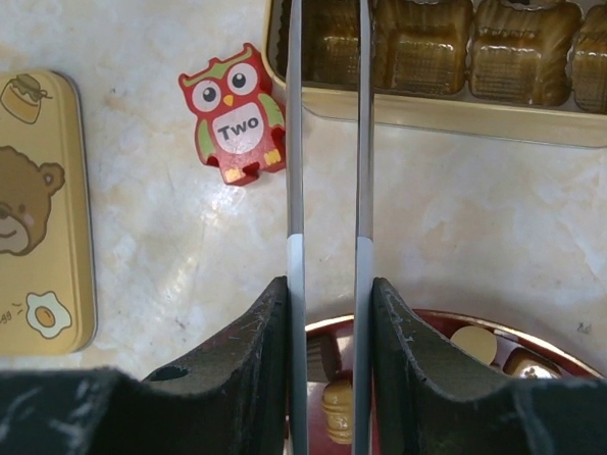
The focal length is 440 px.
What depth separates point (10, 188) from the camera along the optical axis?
300 mm

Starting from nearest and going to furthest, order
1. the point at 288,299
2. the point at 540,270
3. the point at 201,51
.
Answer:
the point at 288,299, the point at 540,270, the point at 201,51

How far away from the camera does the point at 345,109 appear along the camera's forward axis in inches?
8.74

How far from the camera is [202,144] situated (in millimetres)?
255

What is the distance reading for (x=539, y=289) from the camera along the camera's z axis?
224mm

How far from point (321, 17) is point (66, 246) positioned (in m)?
0.207

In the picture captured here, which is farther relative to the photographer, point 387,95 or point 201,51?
point 201,51

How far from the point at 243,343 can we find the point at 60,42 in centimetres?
29.5

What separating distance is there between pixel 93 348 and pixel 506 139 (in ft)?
0.940

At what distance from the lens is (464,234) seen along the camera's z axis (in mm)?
234

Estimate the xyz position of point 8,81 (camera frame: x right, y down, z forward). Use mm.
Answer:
(-186, -93, 296)

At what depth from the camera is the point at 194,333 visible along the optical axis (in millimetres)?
281

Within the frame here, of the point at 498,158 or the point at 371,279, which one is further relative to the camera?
the point at 498,158

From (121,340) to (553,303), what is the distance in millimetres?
262

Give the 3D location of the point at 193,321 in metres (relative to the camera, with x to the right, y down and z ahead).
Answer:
(-0.068, 0.059, 0.281)

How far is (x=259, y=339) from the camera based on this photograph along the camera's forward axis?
9.2 cm

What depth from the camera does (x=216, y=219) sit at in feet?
0.900
